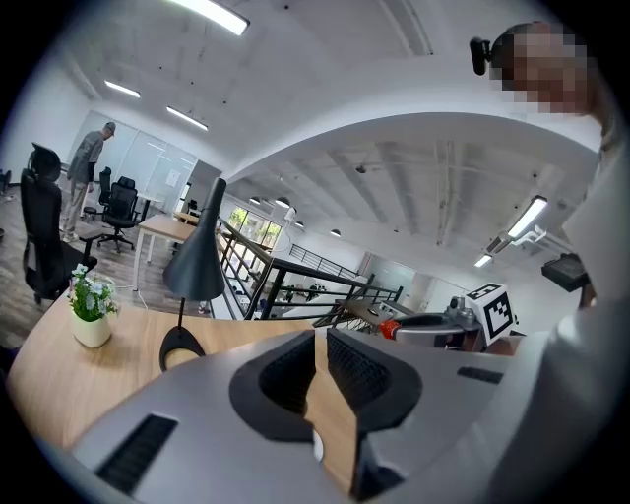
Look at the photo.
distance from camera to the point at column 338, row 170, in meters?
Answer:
3.64 metres
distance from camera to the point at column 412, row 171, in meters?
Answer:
2.40 metres
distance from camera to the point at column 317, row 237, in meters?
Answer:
7.12 metres
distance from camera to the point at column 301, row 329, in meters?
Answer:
0.79 metres
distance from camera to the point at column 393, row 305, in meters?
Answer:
3.15 metres
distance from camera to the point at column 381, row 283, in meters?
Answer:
5.79 metres
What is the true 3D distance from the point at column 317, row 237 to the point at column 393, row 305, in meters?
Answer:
4.76 metres
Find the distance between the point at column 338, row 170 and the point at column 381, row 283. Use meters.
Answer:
4.58 metres
